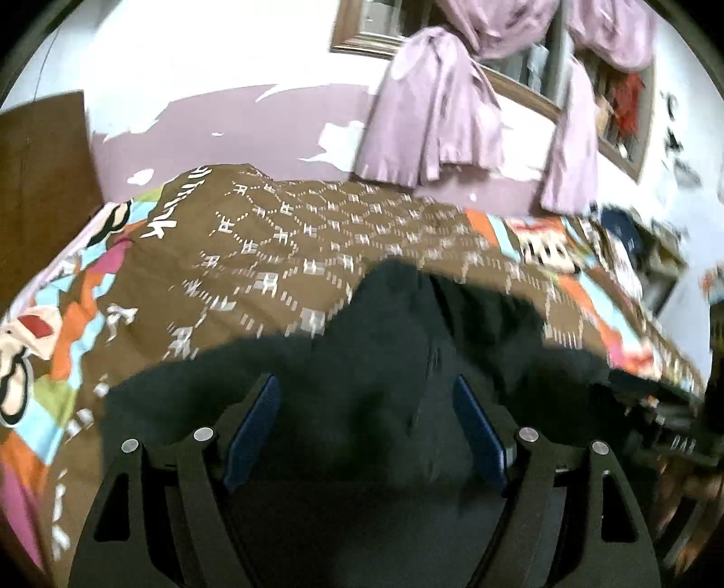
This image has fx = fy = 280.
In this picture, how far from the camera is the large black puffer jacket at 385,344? Looks like 7.6 in.
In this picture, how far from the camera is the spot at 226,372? Looks like 6.6 in.
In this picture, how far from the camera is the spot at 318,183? Looks like 27.7 in.
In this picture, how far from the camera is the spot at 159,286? Looks like 12.1 in.
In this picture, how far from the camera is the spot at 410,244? Looks like 20.6 in.
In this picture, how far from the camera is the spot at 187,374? Looks like 6.2 in.
